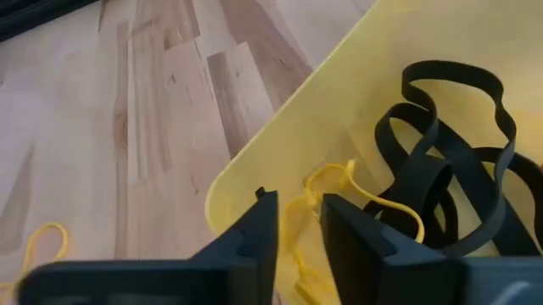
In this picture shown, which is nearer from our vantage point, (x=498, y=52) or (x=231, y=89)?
(x=498, y=52)

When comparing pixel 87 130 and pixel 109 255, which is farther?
pixel 87 130

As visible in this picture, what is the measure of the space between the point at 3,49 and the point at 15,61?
52mm

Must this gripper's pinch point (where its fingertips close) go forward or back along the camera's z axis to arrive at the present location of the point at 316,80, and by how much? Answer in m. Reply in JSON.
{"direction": "forward", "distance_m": 0.043}

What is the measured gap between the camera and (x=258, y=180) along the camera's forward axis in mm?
149

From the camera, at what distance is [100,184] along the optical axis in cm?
23.0

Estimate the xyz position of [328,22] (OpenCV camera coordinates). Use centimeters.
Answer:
(5.0, -12.6, 26.5)

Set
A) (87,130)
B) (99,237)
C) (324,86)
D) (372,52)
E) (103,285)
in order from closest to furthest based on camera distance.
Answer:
1. (103,285)
2. (324,86)
3. (372,52)
4. (99,237)
5. (87,130)

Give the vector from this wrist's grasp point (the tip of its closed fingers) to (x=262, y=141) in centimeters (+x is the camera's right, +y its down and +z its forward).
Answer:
(-1.7, -2.4, 2.9)

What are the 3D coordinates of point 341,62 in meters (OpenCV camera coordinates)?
(0.038, -0.053, 0.162)

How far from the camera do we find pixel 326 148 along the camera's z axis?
194 millimetres

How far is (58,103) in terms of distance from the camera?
0.302 meters

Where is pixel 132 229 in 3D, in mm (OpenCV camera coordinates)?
(-106, 56, 202)

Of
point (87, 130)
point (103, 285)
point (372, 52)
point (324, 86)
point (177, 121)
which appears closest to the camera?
point (103, 285)

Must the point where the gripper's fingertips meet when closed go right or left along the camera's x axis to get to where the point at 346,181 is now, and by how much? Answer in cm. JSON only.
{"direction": "right", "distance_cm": 3.5}

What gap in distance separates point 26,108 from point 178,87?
19.3cm

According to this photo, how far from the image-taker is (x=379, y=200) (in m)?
0.148

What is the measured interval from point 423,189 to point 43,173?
12.26 inches

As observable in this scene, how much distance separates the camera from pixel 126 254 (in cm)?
19.3

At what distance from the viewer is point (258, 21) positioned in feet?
0.957

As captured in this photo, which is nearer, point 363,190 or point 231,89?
point 363,190

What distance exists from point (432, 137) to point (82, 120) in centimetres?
31.0

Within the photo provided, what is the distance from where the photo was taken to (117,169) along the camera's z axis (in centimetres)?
23.5

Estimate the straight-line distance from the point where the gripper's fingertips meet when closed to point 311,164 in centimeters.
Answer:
8.0

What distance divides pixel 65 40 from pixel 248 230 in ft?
1.448

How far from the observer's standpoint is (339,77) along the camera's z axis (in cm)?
16.8

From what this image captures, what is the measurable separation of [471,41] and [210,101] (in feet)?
0.679
